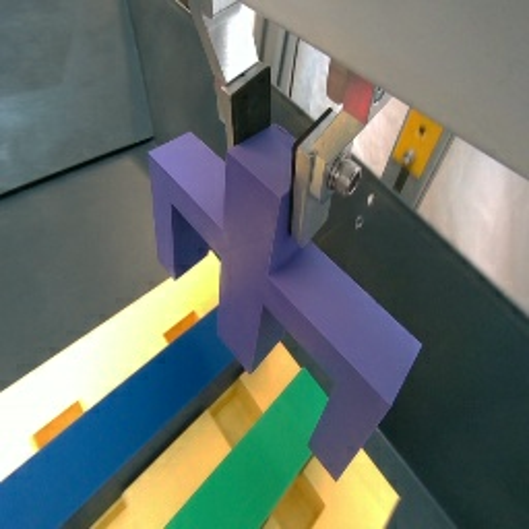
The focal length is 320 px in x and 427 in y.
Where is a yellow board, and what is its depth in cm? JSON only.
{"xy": [420, 135], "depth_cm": 29.3}
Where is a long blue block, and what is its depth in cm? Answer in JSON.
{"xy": [79, 474], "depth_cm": 18.8}
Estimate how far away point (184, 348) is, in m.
0.241
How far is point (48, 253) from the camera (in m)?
0.358
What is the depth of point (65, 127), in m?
0.421
